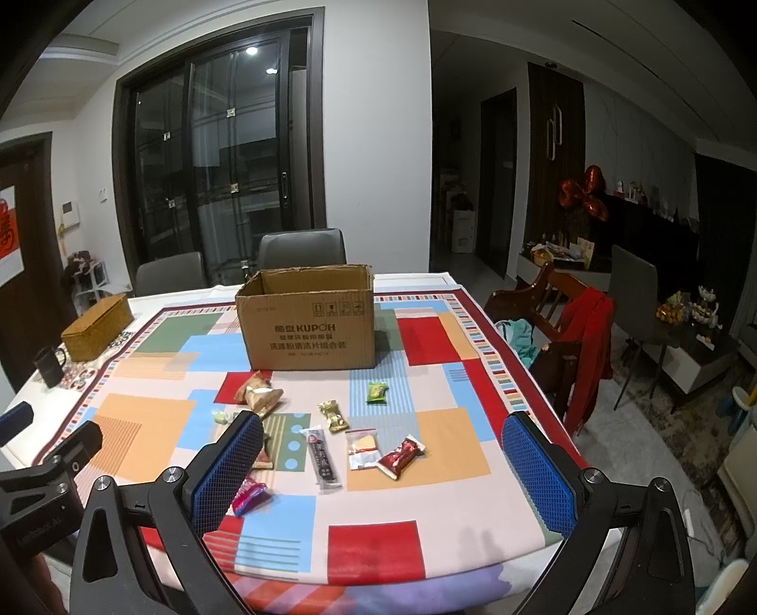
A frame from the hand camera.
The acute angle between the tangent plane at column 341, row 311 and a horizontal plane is 88°.
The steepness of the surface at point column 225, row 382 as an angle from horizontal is 0°.
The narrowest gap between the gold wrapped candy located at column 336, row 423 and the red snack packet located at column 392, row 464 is 78 millimeters.
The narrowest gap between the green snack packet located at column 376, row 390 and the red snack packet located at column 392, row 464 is 96 millimeters.
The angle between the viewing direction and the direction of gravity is 64°.
